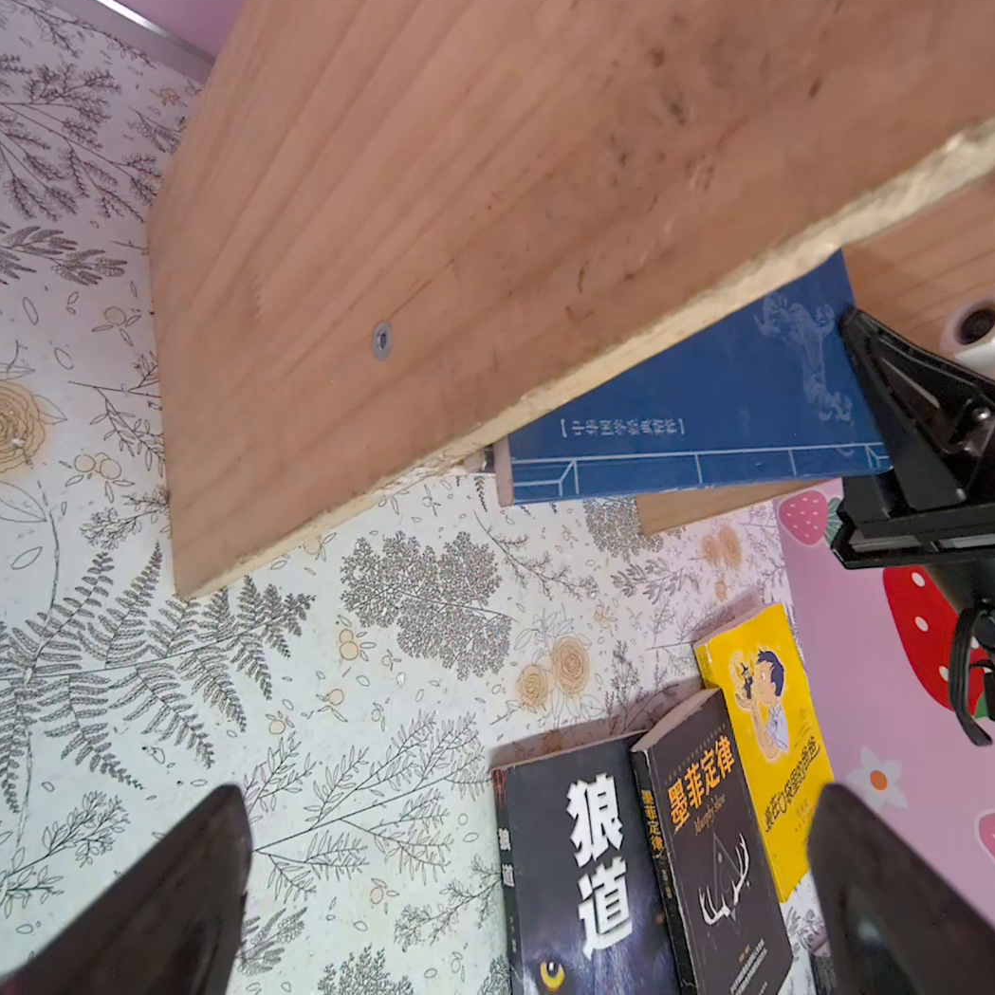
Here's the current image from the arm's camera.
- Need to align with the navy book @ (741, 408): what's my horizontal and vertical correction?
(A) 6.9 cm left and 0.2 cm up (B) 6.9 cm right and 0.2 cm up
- (B)
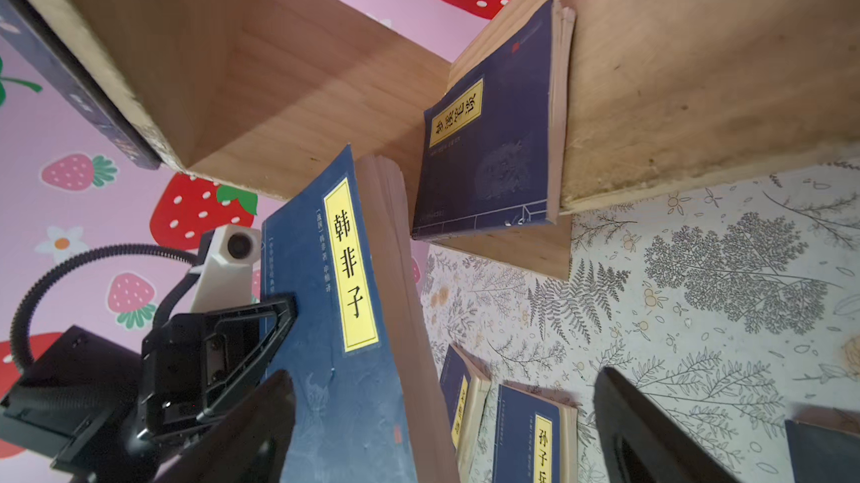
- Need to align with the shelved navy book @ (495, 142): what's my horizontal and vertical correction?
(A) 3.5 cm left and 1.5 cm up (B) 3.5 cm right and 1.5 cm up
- (B)
